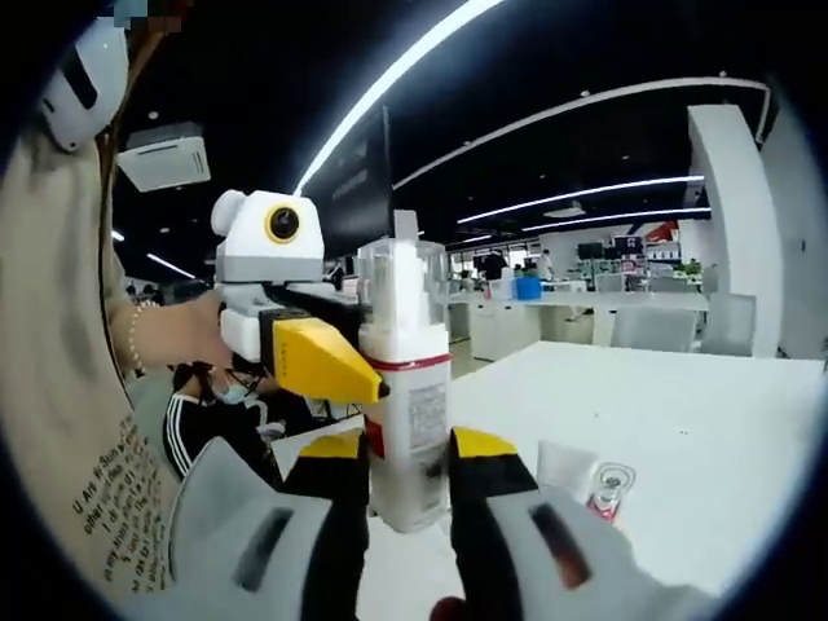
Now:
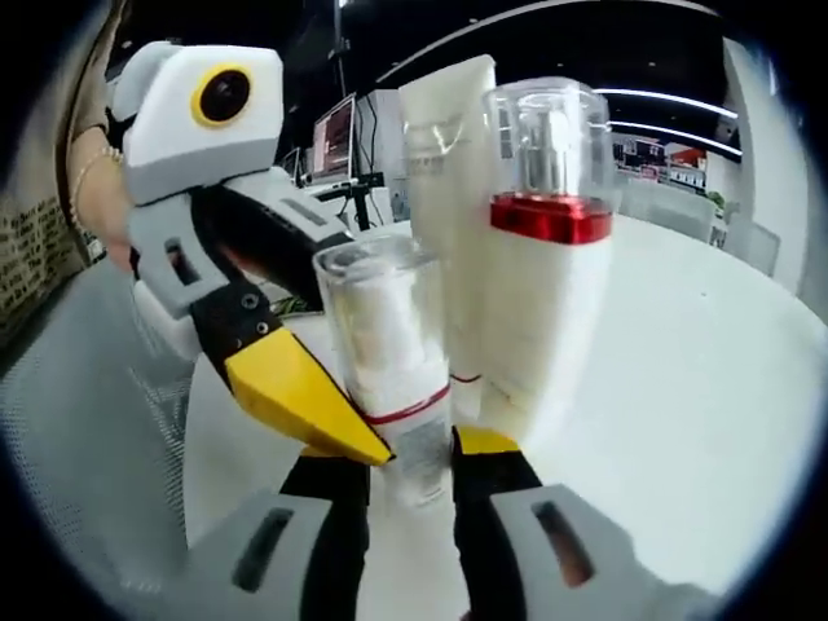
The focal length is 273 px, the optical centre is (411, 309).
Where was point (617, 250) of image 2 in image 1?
[617, 408]
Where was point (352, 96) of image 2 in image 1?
hidden
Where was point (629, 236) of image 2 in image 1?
[625, 382]
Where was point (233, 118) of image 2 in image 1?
moved
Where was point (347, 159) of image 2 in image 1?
hidden
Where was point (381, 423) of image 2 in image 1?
moved
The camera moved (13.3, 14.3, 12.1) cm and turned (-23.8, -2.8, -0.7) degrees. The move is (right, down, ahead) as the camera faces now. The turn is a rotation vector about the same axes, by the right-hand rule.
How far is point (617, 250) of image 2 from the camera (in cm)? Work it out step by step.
In image 1: (617, 408)
Lens distortion: too large to triangulate
Estimated depth ≈ 39.0 cm
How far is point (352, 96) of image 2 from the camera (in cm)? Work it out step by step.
In image 1: hidden, so can't triangulate
Estimated depth ≈ 51.9 cm
